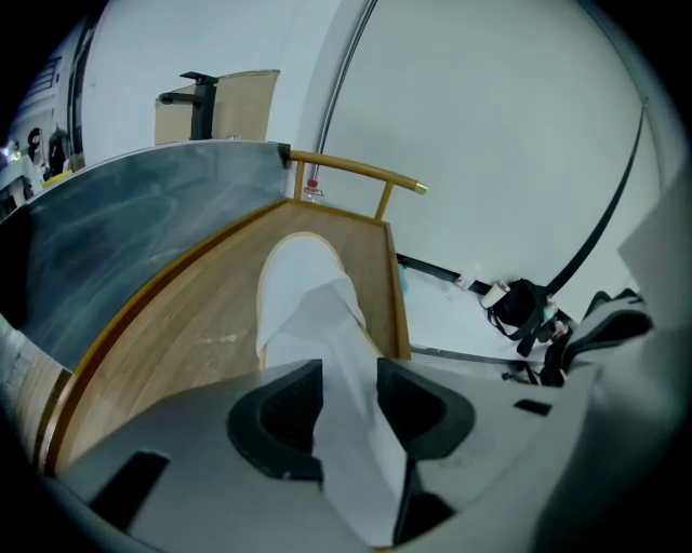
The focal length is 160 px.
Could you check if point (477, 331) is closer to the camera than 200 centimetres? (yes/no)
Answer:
Yes.
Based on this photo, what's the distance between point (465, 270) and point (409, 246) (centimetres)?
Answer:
31.1 centimetres.
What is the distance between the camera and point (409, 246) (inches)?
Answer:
27.0 inches.
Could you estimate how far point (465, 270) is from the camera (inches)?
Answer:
27.0 inches.
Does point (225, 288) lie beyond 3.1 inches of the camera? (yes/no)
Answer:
Yes.
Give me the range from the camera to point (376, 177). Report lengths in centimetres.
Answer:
35.7 centimetres.
